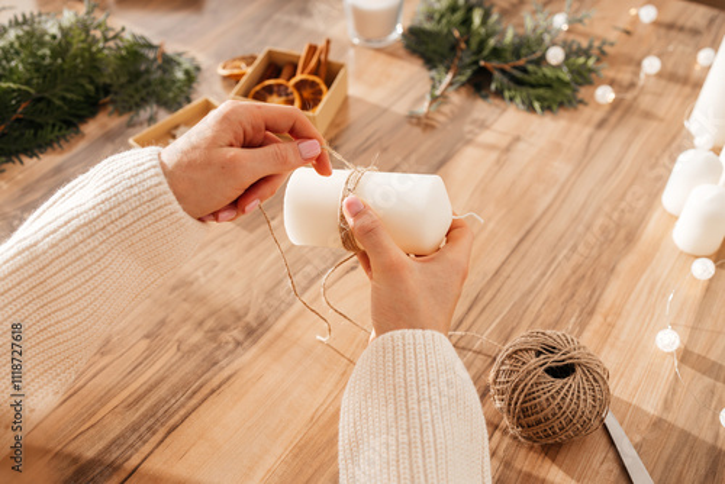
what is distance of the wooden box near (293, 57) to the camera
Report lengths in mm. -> About 969 mm.
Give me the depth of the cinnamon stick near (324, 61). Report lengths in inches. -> I'd estimate 37.4 in.
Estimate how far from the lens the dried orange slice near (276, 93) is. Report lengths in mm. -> 940 mm.
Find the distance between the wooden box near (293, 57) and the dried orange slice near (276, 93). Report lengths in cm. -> roughly 5.3 cm
